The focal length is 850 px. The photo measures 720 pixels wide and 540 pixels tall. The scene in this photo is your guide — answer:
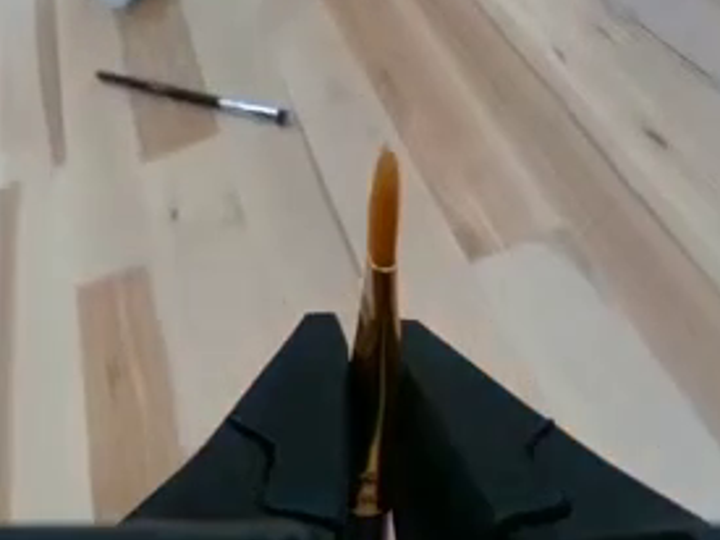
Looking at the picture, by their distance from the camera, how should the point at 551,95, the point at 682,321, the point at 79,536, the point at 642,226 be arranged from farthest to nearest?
the point at 551,95 → the point at 642,226 → the point at 682,321 → the point at 79,536

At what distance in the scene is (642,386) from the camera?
322 millimetres

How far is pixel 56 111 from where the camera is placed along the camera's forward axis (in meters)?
0.514

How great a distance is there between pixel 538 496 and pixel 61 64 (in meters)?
0.548

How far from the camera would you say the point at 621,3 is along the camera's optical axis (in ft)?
1.474

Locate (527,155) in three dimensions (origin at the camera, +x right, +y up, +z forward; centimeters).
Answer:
(7.8, 5.4, 40.6)

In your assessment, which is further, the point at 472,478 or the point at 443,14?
the point at 443,14

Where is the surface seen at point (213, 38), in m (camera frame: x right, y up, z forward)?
(-0.094, 0.148, 0.527)

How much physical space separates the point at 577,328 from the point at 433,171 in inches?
4.34

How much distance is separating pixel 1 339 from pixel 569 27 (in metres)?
0.333

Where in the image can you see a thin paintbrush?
(380, 231)

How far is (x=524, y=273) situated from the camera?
0.364m

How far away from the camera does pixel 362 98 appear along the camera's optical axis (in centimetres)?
45.7

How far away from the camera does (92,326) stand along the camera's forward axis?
1.296 ft

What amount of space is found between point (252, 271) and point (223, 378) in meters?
0.058

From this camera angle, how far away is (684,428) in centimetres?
30.9

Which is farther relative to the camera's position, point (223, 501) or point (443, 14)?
point (443, 14)

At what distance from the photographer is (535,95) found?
43.0 centimetres
